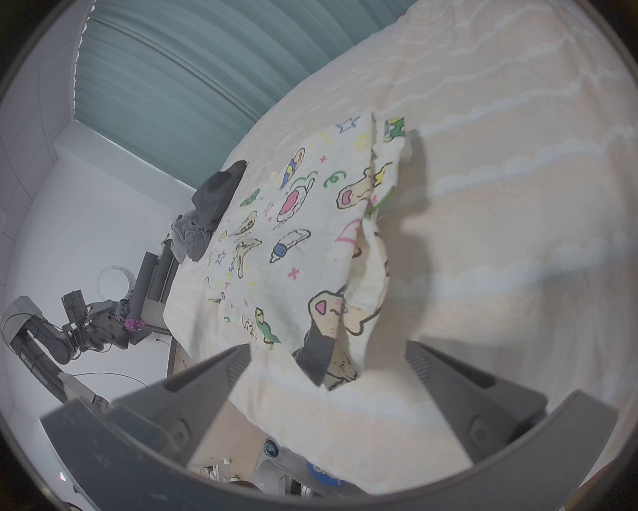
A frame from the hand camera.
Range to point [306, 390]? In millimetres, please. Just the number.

127

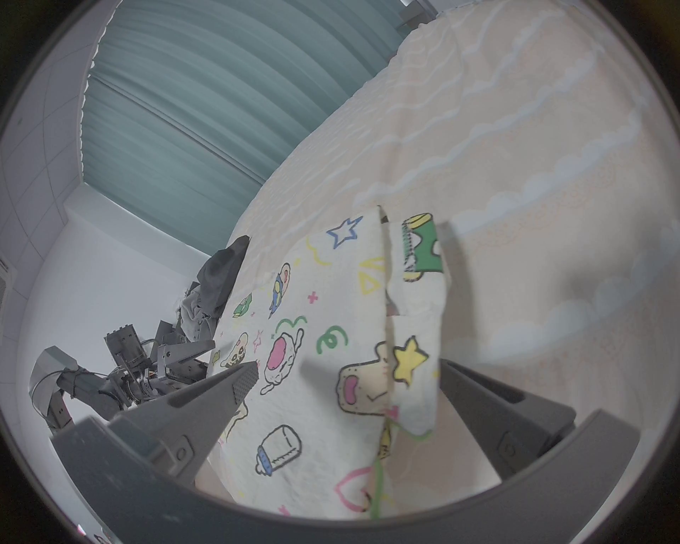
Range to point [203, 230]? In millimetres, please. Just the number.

1986

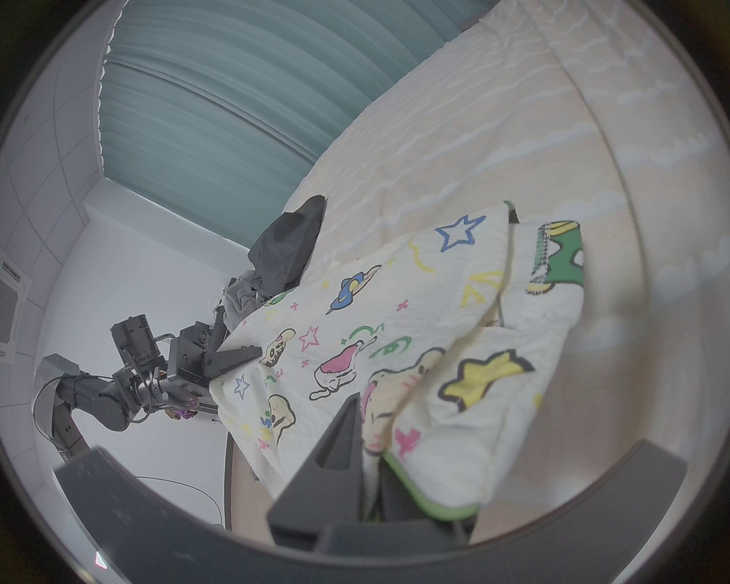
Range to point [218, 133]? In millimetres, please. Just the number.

1066

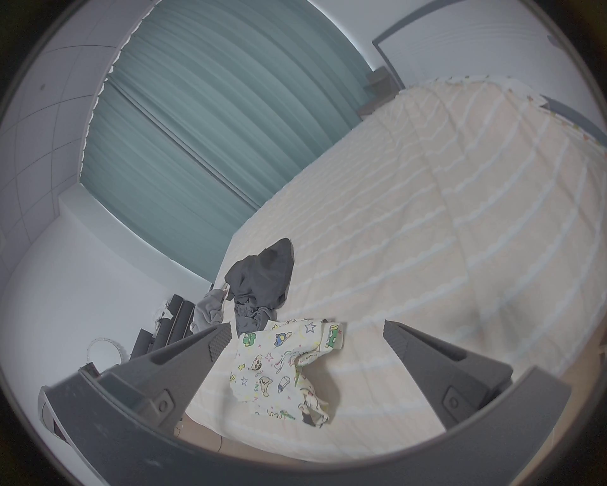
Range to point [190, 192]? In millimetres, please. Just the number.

1538

